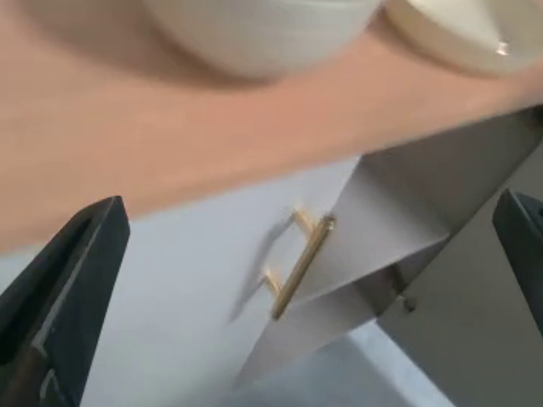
What's farther from the viewpoint: the point at (48, 6) or the point at (416, 280)? The point at (416, 280)
Does the point at (121, 181) lie beyond 0.31 m of the camera? Answer yes or no. No
is the camera less than 0.29 m away from the point at (442, 5)
Answer yes or no. No
The point at (384, 406) and the point at (28, 213): which is further from the camera? The point at (384, 406)
how far away is the point at (370, 390) from the camera in this shot
Answer in m. No need to be exact. 1.01 m
